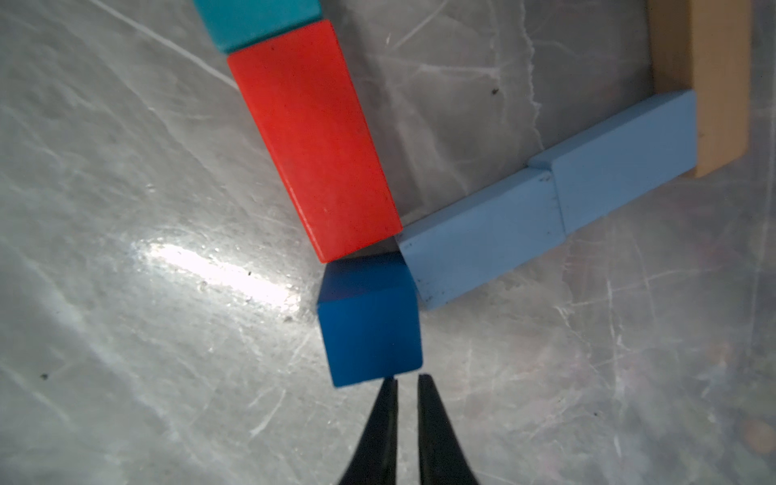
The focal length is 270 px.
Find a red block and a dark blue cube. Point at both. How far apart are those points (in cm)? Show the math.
Red block: at (315, 139), depth ≈ 7.9 cm
Dark blue cube: at (369, 323), depth ≈ 8.2 cm
Gap in the image plane ≈ 5.3 cm
Depth gap = 8.2 - 7.9 = 0.3 cm
Total distance = sqrt(gap in the image plane^2 + depth gap^2) = sqrt(5.3^2 + 0.3^2) = 5.3 cm
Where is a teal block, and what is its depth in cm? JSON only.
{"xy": [256, 20], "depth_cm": 7.0}
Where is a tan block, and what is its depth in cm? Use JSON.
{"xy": [714, 83], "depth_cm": 10.0}
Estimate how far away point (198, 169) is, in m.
0.090
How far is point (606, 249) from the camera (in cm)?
12.9
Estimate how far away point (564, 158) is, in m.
0.097
